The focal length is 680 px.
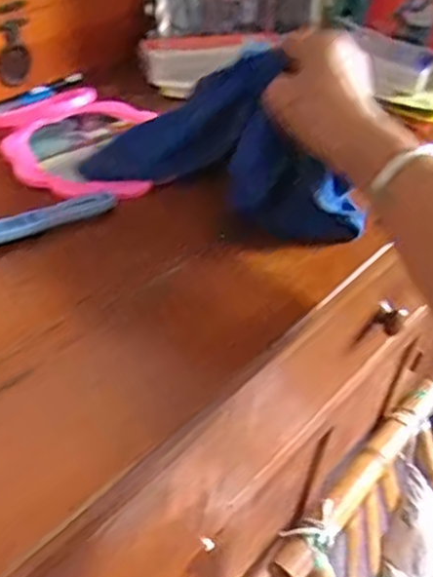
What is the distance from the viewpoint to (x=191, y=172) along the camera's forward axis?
0.542m

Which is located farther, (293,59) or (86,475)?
(293,59)

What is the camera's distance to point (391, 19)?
75.3 cm

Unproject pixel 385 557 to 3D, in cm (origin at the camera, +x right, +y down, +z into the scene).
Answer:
(24.9, 39.6, 100.2)

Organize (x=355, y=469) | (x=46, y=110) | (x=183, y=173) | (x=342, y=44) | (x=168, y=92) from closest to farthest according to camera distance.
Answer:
(x=342, y=44), (x=183, y=173), (x=46, y=110), (x=168, y=92), (x=355, y=469)

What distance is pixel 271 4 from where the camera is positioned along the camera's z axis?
0.731 meters

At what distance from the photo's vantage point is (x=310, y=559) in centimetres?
80.0

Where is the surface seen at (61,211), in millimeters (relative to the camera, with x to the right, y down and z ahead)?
(-114, -56, 498)

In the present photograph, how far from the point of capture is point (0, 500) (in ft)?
1.116

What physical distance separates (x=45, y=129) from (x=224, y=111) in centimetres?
16.9

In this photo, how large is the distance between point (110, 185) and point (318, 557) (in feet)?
1.752

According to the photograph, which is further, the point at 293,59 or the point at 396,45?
the point at 396,45

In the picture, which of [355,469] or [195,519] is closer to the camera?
[195,519]

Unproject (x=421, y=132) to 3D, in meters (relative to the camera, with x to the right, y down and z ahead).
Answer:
(0.191, -0.146, 0.665)

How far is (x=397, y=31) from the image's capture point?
756 millimetres

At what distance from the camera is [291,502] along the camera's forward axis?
31.77 inches

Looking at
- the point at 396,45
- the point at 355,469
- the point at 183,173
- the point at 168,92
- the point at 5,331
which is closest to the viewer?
the point at 5,331

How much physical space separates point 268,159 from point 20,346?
0.231m

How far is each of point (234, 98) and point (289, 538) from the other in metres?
0.546

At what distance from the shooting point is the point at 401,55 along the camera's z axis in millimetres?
755

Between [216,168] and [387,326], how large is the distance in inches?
9.46

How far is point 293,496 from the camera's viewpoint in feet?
2.649

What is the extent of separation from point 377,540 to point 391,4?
70.9cm
